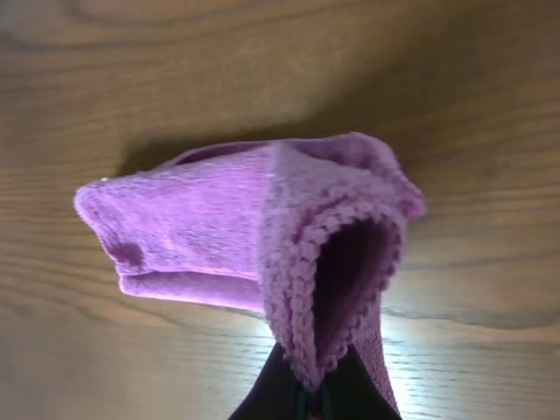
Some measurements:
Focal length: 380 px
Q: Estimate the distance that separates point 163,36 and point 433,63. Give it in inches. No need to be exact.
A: 7 inches.
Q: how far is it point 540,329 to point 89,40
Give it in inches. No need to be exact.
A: 13 inches.
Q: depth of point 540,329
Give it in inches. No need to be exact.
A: 7 inches.
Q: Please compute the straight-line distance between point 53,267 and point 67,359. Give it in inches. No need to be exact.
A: 3 inches.
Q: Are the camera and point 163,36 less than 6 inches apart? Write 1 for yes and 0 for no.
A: 0
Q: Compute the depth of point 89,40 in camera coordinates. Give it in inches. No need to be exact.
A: 11 inches.
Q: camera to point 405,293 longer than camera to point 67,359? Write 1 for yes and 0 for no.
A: 0
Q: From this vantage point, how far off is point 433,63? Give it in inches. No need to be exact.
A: 7 inches.
